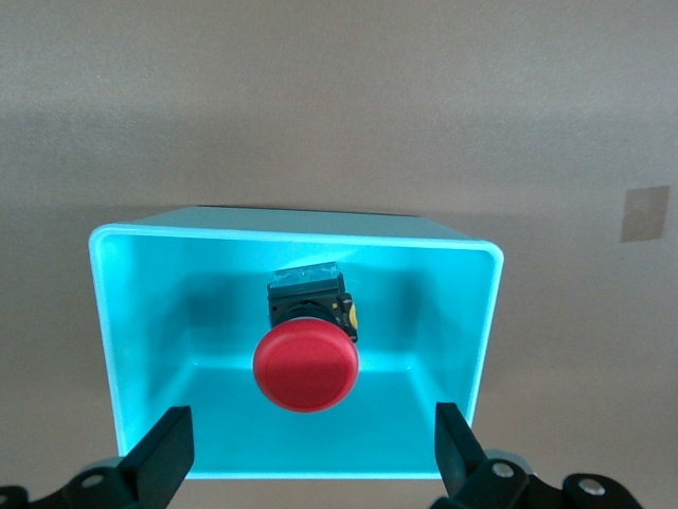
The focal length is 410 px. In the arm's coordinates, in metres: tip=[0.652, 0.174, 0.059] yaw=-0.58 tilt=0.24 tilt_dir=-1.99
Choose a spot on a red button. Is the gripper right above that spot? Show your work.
Red button: at (305, 369)
Where the gripper would land: (318, 329)
Gap right in the picture ≈ -0.003 m
Gap up in the picture ≈ 0.027 m (measured parallel to the ground, though from here the point appears below the landing spot)
Picture right, in the arm's axes = (cos(yaw), sin(yaw)) = (cos(-0.58), sin(-0.58)) = (0.836, -0.548)
Picture up, in the arm's axes = (-sin(yaw), cos(yaw)) = (0.548, 0.836)
Move = gap right · picture right + gap up · picture up = -0.003 · (0.836, -0.548) + 0.027 · (0.548, 0.836) = (0.012, 0.024) m
Goal = tip + move = (0.652, 0.174) + (0.012, 0.024) = (0.664, 0.198) m
Length of the move = √(0.012² + 0.024²) = 0.027 m
Lined up (within 0.02 m)? 0.027 ≥ 0.02, so no
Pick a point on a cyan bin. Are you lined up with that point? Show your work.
Cyan bin: at (482, 317)
Where the gripper would land: (318, 329)
Gap right in the picture ≈ 0.064 m
Gap up in the picture ≈ 0.039 m
Picture right, in the arm's axes = (cos(yaw), sin(yaw)) = (cos(-0.58), sin(-0.58)) = (0.836, -0.548)
Picture up, in the arm's axes = (-sin(yaw), cos(yaw)) = (0.548, 0.836)
Move = gap right · picture right + gap up · picture up = 0.064 · (0.836, -0.548) + 0.039 · (0.548, 0.836) = (0.075, -0.002) m
Goal = tip + move = (0.652, 0.174) + (0.075, -0.002) = (0.727, 0.172) m
Length of the move = √(0.075² + (-0.002)²) = 0.075 m
Lined up (within 0.02 m)? 0.075 ≥ 0.02, so no
